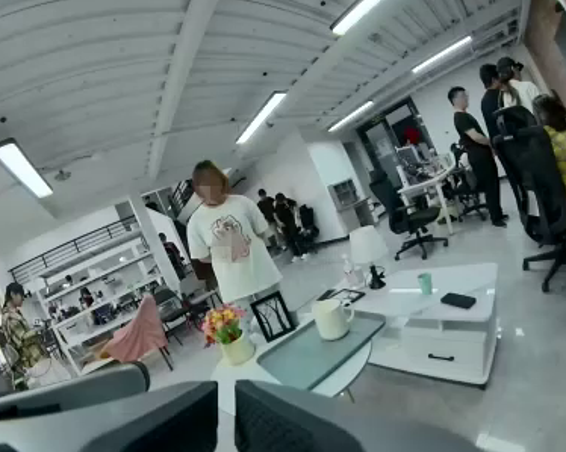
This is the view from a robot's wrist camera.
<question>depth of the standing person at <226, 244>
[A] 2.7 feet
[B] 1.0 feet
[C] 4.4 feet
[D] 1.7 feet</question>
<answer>[C] 4.4 feet</answer>
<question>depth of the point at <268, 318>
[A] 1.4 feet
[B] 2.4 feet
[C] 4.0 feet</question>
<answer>[B] 2.4 feet</answer>
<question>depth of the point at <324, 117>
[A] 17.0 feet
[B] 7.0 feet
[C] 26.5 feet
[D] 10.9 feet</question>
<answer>[A] 17.0 feet</answer>
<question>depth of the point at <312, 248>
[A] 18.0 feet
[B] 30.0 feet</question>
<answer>[A] 18.0 feet</answer>
